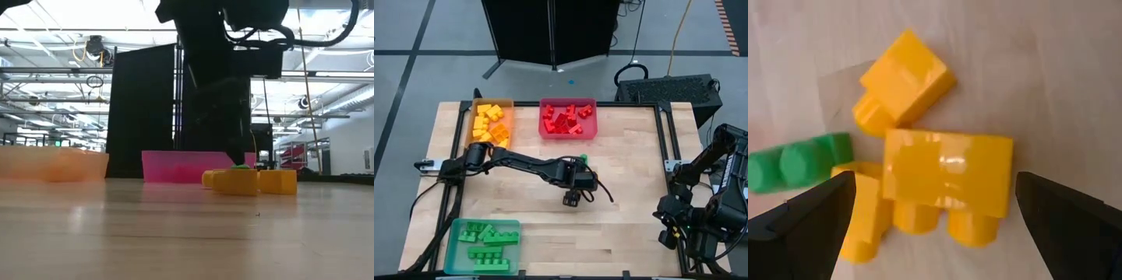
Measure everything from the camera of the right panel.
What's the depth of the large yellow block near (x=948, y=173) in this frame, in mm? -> roughly 122 mm
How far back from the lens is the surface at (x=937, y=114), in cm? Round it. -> roughly 15 cm
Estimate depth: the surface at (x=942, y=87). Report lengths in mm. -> roughly 141 mm
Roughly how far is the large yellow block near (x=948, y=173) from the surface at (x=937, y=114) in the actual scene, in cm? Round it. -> roughly 5 cm
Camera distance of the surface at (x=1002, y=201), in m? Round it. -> roughly 0.12 m
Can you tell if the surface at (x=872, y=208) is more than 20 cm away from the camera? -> nope
